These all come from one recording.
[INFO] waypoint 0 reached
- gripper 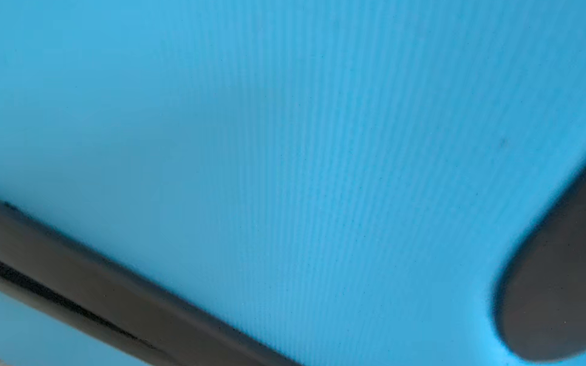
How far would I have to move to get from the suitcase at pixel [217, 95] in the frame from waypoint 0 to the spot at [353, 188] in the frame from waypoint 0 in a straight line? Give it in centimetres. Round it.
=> Roughly 2 centimetres.
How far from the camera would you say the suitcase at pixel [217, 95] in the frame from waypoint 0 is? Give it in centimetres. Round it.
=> Roughly 5 centimetres.
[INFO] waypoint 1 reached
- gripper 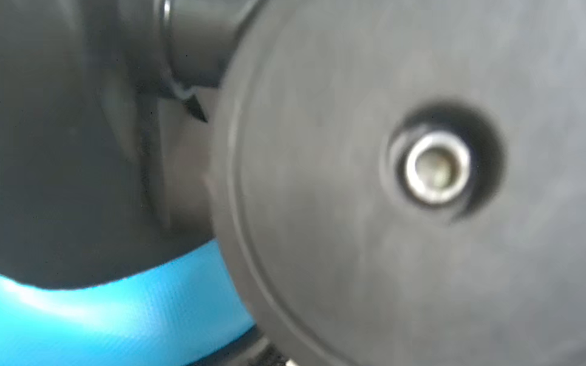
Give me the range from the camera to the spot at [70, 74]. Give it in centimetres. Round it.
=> Roughly 6 centimetres.
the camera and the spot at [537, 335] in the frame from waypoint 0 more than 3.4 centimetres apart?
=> Yes.
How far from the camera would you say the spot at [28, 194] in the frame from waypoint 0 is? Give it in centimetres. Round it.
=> Roughly 7 centimetres.
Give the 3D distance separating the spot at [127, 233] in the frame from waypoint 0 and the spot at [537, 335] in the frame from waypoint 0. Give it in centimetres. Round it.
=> Roughly 7 centimetres.
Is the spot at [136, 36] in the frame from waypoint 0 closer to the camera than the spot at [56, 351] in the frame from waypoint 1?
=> Yes.
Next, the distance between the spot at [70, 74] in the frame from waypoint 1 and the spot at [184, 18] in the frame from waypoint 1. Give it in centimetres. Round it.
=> Roughly 2 centimetres.
